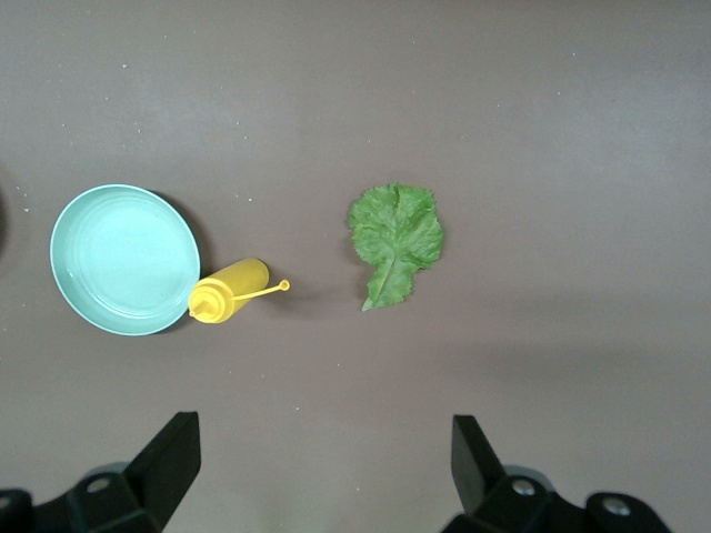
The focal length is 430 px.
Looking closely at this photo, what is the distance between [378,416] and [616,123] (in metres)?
0.484

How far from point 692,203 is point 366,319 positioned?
43.3 cm

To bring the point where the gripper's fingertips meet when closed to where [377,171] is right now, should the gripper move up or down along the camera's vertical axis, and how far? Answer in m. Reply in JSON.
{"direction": "up", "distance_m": 0.181}

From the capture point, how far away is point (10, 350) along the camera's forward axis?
2.006 feet

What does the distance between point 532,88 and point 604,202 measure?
168 millimetres

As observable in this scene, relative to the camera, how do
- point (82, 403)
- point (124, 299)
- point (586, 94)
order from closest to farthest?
point (586, 94)
point (124, 299)
point (82, 403)

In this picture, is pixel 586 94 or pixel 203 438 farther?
pixel 203 438

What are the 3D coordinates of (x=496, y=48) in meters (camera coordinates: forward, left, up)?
(0.507, -0.163, 0.262)

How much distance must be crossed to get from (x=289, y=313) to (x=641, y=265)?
1.509 feet

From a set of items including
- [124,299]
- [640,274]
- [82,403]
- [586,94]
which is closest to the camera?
[586,94]

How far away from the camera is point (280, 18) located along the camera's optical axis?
0.513m

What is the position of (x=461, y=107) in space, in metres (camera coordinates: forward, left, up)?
(0.521, -0.125, 0.196)

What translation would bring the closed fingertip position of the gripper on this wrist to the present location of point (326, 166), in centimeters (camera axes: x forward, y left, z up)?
(37.8, 3.0, 18.9)

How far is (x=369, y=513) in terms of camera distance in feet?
2.068

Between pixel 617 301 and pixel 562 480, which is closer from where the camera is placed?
pixel 617 301

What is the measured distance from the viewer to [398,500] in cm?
62.3

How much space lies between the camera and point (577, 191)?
0.532m

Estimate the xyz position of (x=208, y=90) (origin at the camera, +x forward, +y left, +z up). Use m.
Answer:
(0.532, 0.187, 0.222)

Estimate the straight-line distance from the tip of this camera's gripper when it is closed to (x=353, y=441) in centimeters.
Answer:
48.3

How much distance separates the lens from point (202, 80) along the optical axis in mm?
530

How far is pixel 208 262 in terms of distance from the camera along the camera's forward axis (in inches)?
22.52

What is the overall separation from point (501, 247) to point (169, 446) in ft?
1.616

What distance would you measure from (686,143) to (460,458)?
567 millimetres

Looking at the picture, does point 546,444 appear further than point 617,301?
Yes

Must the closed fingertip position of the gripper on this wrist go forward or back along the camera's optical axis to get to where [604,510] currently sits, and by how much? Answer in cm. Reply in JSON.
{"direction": "back", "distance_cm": 7.0}

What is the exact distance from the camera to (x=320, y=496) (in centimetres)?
63.0

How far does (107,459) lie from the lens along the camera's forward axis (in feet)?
2.086
